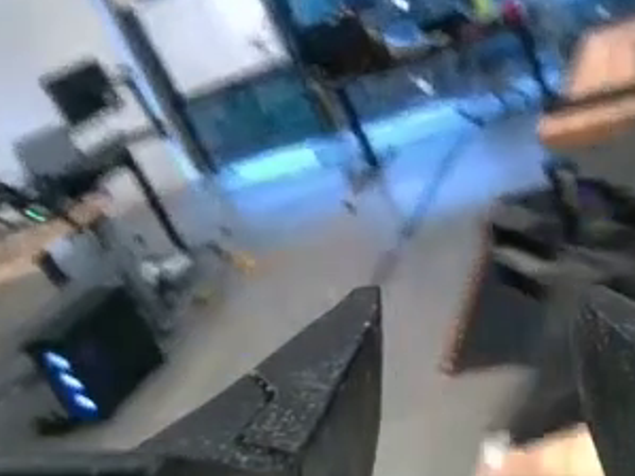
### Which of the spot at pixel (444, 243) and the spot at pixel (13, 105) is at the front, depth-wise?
spot at pixel (444, 243)

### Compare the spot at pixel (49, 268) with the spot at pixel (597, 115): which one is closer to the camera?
spot at pixel (597, 115)

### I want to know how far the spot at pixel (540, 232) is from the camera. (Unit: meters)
0.34

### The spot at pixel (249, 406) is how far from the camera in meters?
0.07

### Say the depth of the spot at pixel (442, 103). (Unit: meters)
4.26

